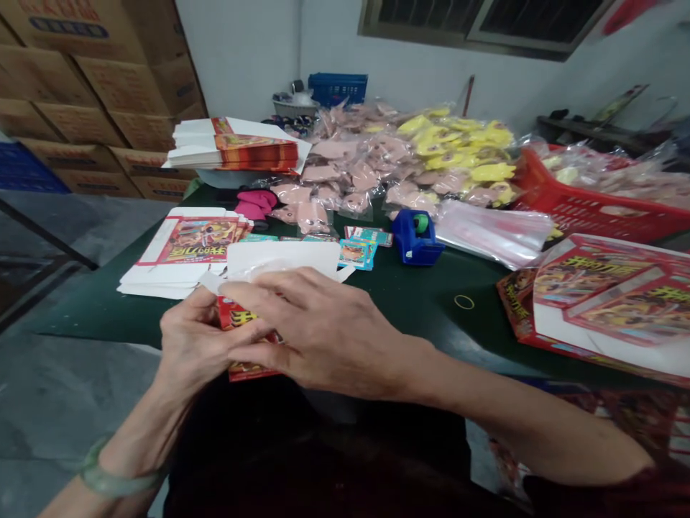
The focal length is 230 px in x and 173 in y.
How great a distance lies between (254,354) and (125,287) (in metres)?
0.303

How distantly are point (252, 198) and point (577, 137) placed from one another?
233.8cm

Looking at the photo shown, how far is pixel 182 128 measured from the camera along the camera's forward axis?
531mm

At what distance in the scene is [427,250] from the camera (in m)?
0.411

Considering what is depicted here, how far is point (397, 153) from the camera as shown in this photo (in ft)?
2.033

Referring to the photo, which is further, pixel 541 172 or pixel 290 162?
pixel 541 172

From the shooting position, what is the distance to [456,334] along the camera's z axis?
34.7 centimetres

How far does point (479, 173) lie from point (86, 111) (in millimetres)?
1758

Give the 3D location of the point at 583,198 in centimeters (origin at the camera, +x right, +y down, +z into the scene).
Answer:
(49.2, -16.8, 52.3)

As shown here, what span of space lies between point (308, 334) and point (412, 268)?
37.0cm

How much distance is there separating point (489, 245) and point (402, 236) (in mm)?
184

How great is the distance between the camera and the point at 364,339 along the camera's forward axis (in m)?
0.126

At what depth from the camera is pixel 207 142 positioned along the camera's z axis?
0.450m

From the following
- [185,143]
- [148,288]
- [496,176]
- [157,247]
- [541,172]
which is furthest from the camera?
[496,176]

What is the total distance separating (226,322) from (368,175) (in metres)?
0.591

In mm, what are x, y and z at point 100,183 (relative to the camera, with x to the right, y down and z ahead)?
(-1779, -729, 1505)

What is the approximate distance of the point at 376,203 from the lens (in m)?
0.623

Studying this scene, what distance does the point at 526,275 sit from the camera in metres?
0.361

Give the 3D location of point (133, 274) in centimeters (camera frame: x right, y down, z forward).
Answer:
(-31.1, 3.0, 30.7)

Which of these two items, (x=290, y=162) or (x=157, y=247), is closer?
(x=157, y=247)

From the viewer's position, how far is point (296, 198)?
527mm

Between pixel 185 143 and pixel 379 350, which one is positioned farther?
pixel 185 143

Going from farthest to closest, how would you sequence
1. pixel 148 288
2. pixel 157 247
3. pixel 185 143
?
pixel 185 143, pixel 157 247, pixel 148 288
